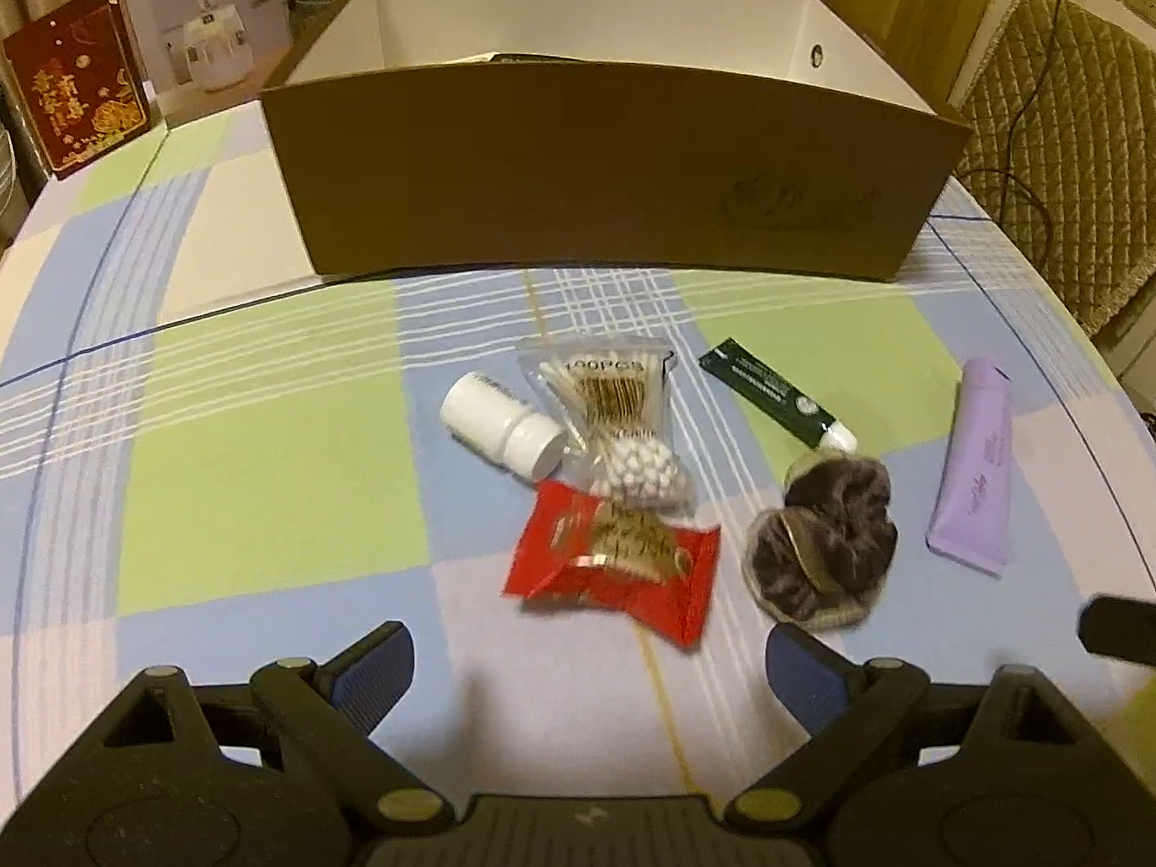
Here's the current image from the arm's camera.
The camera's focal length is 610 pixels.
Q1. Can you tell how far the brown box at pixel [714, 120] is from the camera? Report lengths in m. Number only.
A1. 0.229

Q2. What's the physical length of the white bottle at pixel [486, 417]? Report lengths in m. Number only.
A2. 0.052

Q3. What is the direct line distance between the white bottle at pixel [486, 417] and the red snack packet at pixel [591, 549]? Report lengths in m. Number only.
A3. 0.068

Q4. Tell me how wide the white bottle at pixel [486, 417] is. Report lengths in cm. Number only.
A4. 2.6

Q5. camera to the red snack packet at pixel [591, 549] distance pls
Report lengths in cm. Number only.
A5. 20.1

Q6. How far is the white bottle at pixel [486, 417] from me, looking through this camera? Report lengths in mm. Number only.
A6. 230

